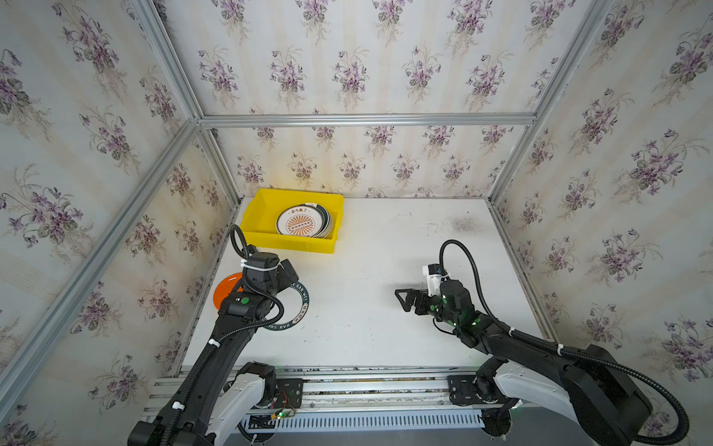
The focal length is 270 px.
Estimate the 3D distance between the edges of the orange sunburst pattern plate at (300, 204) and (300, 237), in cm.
14.9
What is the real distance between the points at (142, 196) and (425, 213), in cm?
98.2
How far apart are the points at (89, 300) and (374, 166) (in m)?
0.981
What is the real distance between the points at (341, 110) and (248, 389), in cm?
90.2
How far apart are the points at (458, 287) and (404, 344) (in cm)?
28.5
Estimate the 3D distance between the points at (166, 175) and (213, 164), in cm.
31.8
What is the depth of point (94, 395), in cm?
58.9
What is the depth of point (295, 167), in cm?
117.8
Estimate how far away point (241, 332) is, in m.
0.496
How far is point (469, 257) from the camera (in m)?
0.630
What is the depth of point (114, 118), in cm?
65.3
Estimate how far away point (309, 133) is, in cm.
107.7
